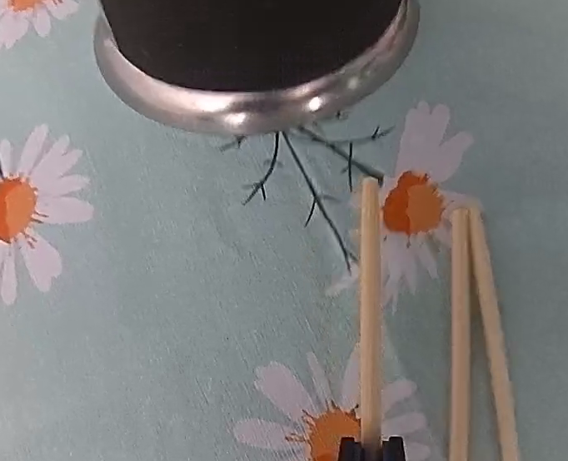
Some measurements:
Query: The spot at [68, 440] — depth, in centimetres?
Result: 13.7 centimetres
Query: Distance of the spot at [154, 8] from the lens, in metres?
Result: 0.126 metres
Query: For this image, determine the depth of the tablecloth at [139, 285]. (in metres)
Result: 0.151 metres
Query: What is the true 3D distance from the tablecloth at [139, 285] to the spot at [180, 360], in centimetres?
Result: 2.6 centimetres
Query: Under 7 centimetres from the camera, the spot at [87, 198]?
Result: no
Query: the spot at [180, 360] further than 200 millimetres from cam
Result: no
